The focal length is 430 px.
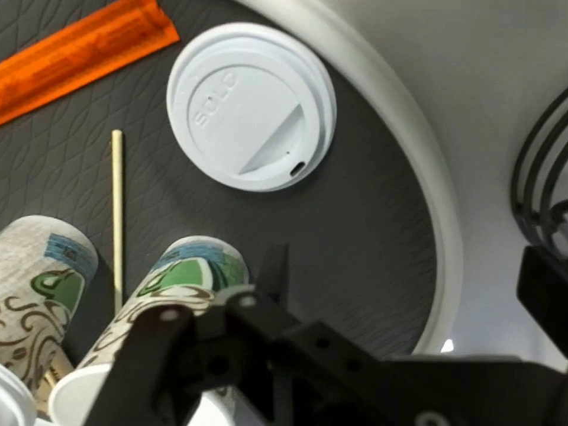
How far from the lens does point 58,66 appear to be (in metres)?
0.240

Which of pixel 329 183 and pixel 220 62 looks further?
pixel 329 183

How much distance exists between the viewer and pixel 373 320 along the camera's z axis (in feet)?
1.080

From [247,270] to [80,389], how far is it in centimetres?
12.8

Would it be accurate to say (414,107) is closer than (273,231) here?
Yes

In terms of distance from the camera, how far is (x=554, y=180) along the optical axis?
0.234m

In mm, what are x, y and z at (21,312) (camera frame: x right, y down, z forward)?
(-135, 51, 237)

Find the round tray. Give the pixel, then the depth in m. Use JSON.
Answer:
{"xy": [448, 255], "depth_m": 0.275}

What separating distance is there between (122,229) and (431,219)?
7.98 inches

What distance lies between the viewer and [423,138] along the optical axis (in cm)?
23.6

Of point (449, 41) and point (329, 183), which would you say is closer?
point (449, 41)

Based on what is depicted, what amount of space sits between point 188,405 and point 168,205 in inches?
7.50

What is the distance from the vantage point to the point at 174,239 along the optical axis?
0.991 ft

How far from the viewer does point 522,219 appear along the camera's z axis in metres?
0.277

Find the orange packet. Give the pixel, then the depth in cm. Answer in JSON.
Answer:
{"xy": [52, 77], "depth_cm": 24.4}

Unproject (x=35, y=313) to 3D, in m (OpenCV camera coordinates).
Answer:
(-0.131, 0.054, 0.243)

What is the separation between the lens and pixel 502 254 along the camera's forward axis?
0.299 meters

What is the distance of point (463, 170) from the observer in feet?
0.880

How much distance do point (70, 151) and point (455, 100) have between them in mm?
230
